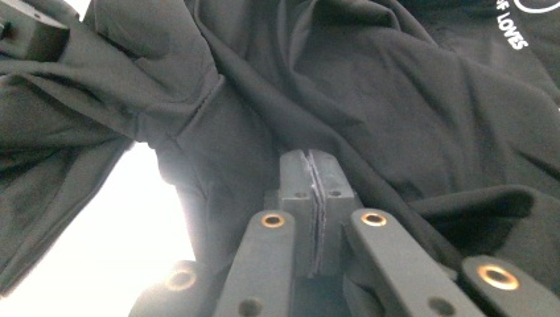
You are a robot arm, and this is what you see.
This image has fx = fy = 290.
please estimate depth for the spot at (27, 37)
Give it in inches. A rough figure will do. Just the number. 4
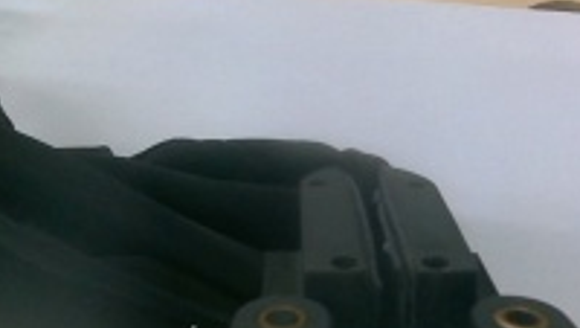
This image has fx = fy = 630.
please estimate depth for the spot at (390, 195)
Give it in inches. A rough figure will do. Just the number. 4
